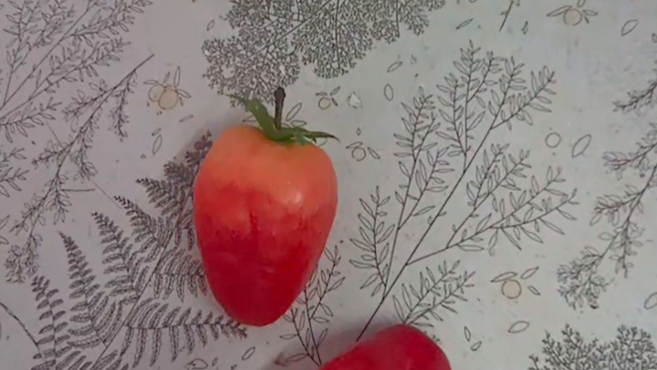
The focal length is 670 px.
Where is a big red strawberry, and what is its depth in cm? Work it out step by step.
Position in the image: (264, 183)
Opposite edges: (211, 289), (314, 131)
Apparent size = sqrt((314 - 211)^2 + (289 - 131)^2) = 189 px
True size: about 7.2 cm
Distance = focal length * true size / apparent size = 670 * 7.2 / 189 = 25.5 cm
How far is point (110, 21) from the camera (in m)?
0.35
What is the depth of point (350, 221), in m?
0.29
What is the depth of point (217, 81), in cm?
32.6
